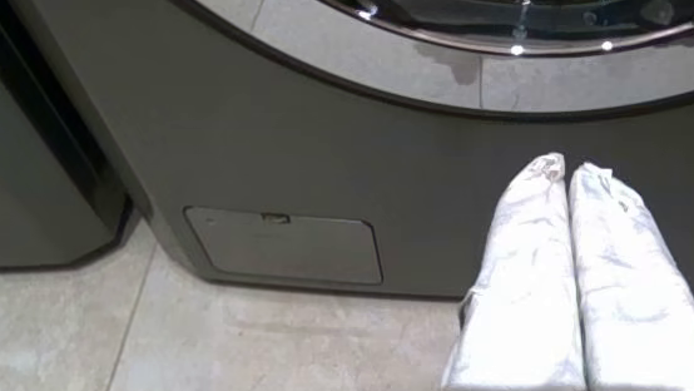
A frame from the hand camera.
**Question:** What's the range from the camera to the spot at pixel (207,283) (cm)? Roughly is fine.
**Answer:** 85 cm, roughly.

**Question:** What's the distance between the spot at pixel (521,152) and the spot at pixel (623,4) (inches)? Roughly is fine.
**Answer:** About 6 in, straight-line.

